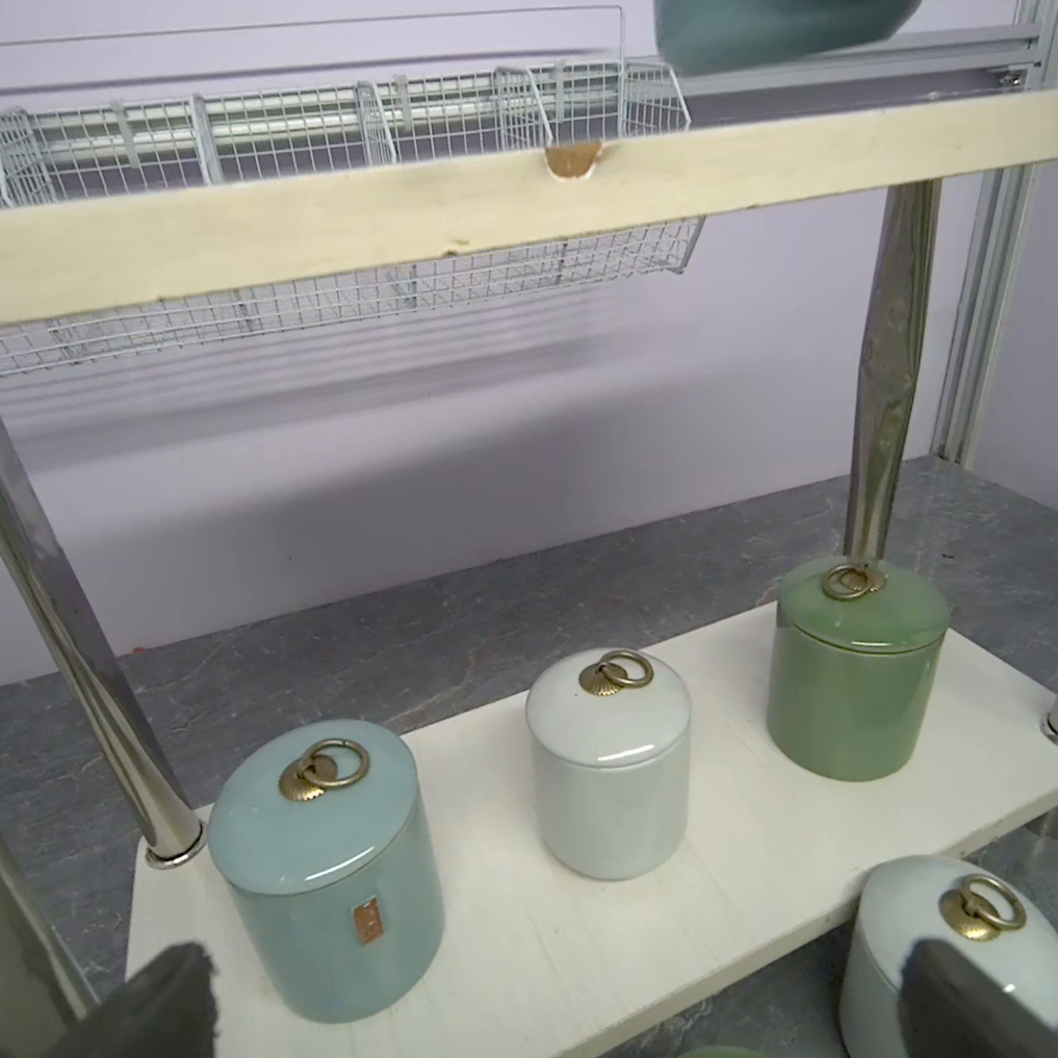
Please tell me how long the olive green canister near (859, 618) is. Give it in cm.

10.8 centimetres

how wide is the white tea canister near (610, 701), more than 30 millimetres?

yes

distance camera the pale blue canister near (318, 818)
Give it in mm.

261 millimetres

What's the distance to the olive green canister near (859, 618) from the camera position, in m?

0.336 metres

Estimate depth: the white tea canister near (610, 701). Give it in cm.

30.6 centimetres

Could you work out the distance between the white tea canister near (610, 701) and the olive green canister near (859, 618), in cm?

13.1 centimetres

